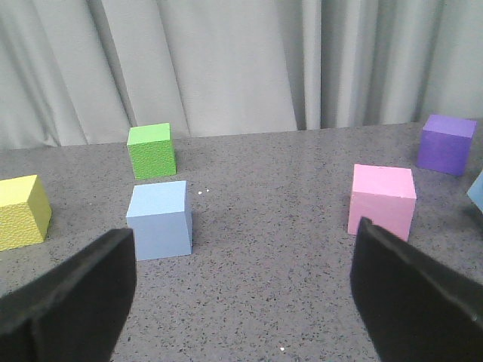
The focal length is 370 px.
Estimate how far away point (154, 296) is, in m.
0.364
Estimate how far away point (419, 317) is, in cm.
7.8
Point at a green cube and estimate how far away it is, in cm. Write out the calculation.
Location: (151, 149)
Edge pixels: (147, 125), (155, 177)
Span in the image = √((155 - 147)² + (177 - 125)²) = 53 px
Physical span ≈ 8.0 cm
Distance from the camera = focal length × physical span / span in the image = 370 × 8.0 / 53 = 55.8 cm
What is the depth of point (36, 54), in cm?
60.9
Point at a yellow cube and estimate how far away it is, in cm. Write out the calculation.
Location: (23, 211)
Edge pixels: (26, 176), (26, 246)
Span in the image = 246 - 176 = 70 px
Physical span ≈ 8.3 cm
Distance from the camera = focal length × physical span / span in the image = 370 × 8.3 / 70 = 43.9 cm
